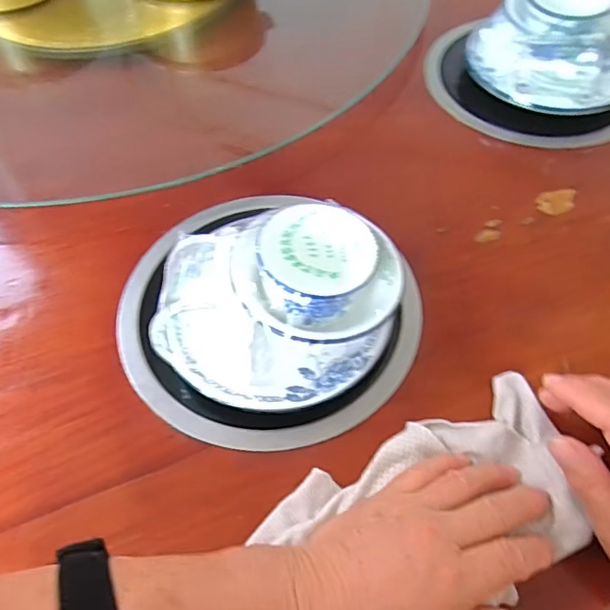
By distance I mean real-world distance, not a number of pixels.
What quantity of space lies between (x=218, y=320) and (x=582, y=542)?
0.808ft

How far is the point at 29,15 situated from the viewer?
59.1cm

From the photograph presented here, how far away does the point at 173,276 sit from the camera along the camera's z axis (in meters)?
0.34

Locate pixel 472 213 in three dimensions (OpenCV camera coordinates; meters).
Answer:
(0.139, -0.076, 0.431)

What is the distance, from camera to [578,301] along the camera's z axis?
1.249 ft

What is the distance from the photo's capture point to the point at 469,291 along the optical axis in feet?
1.28

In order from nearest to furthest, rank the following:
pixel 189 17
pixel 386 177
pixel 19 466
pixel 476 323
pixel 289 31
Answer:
pixel 19 466 < pixel 476 323 < pixel 386 177 < pixel 189 17 < pixel 289 31

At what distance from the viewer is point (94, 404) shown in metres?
0.35

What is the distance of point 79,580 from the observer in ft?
0.71

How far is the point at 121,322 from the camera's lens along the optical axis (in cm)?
37.7

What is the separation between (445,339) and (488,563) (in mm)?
157

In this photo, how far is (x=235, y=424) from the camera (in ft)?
1.11

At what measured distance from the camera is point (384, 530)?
259 millimetres

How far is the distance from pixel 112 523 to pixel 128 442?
5.0cm

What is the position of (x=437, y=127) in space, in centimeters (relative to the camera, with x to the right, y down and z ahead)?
(13.0, -17.4, 51.1)

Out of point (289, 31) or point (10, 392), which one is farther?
point (289, 31)

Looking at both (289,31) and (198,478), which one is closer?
(198,478)

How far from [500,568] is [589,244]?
0.887 ft

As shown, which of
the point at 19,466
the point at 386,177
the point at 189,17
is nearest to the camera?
the point at 19,466

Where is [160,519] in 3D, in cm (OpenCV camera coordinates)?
(-8.5, 12.6, 30.7)

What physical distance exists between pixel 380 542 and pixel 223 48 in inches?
24.48

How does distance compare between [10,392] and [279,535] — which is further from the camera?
[10,392]

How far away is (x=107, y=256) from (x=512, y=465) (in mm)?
338
